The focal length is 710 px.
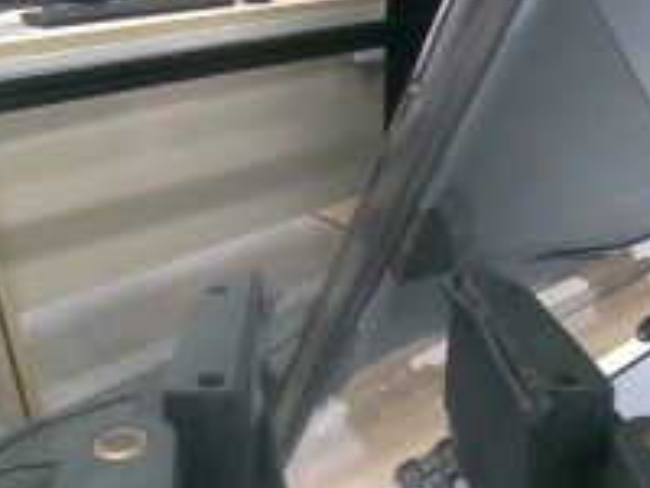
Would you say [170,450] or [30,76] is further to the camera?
[30,76]

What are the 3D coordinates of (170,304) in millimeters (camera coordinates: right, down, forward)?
(-404, 158, 1815)

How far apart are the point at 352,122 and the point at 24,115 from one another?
0.784 metres

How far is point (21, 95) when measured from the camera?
0.847 metres

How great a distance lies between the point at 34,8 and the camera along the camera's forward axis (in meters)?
1.440

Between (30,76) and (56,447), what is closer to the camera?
(30,76)

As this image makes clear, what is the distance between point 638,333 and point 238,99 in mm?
1349

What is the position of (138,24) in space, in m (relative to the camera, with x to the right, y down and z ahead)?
(-0.341, -0.396, 1.288)

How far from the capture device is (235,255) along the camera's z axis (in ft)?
6.648

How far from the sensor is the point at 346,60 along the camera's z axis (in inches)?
65.05

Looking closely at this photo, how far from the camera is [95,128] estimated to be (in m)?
1.314

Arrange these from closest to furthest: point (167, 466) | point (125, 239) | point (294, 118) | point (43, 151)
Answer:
1. point (167, 466)
2. point (43, 151)
3. point (125, 239)
4. point (294, 118)

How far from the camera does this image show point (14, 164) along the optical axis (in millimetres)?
1234

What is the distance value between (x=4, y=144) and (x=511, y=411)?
1.289 metres

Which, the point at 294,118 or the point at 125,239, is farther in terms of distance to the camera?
the point at 294,118

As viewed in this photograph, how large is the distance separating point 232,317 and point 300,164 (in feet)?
5.196

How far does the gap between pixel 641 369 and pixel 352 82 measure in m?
1.531

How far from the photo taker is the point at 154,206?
1.445 m

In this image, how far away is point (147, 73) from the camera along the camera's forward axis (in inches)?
37.43

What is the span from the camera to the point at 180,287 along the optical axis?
1.879 m

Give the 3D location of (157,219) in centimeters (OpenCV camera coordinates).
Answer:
(-35.1, -4.9, 146.2)

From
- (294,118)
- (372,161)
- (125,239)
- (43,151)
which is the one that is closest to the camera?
(43,151)

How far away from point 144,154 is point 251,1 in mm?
440
